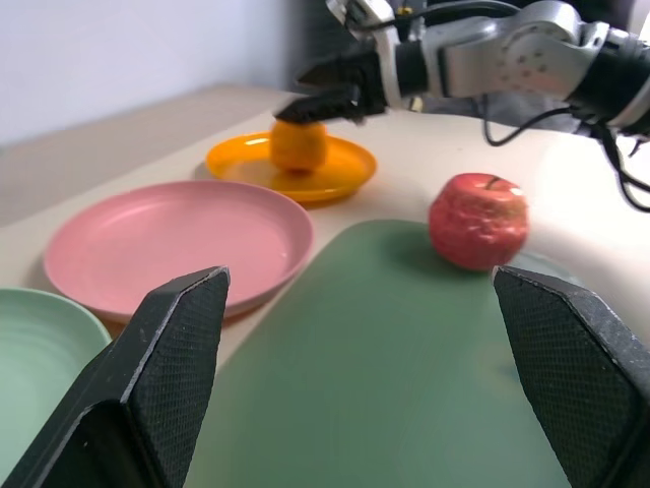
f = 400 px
Input: From the camera's point of view, is the yellow-orange fruit at [297, 145] or the point at [304, 281] farther away? Format: JSON
Output: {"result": "yellow-orange fruit at [297, 145]"}
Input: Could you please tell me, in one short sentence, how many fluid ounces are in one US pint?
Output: There are 16 US fluid ounces in one US pint.
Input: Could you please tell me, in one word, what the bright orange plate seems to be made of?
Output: Plastic
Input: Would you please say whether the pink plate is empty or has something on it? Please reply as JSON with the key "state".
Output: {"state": "empty"}
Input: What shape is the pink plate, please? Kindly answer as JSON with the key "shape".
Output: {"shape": "round"}
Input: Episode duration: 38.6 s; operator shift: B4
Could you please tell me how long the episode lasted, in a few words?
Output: 38.6 seconds
